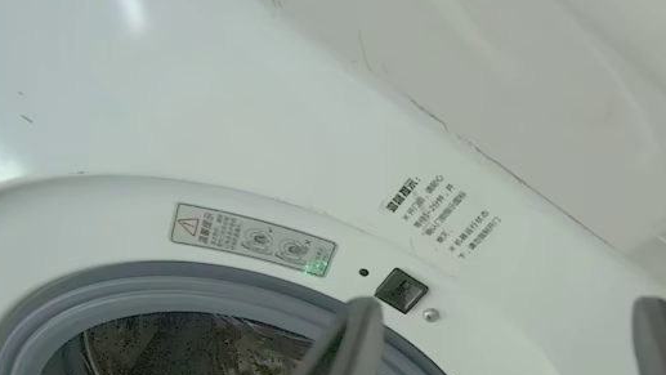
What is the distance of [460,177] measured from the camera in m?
0.285

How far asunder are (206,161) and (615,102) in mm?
361

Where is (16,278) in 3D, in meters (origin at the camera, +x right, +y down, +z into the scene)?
(-0.177, 0.055, 0.411)

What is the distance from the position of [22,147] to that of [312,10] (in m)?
0.151

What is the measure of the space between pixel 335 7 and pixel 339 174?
2.93 inches

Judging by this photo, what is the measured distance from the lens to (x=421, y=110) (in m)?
0.280

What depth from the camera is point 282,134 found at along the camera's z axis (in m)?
0.297

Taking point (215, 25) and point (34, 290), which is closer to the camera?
point (215, 25)

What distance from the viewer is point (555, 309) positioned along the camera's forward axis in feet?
1.004

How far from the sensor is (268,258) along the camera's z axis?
36.0 cm

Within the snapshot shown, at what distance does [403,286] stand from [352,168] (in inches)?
3.41

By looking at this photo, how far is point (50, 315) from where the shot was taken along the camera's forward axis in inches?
16.43

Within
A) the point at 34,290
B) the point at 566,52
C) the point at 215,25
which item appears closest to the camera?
the point at 215,25

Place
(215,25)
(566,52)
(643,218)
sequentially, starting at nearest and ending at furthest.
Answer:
(215,25) → (643,218) → (566,52)

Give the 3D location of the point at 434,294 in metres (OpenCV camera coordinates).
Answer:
(0.054, 0.058, 0.346)

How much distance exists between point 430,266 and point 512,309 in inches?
1.91

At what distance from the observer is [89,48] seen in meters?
0.303

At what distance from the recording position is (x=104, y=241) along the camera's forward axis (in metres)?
0.380

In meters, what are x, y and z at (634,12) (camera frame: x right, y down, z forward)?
(0.385, -0.233, 0.793)

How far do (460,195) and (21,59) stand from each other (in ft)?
0.636

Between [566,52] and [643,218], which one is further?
[566,52]

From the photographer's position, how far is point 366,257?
34.4cm
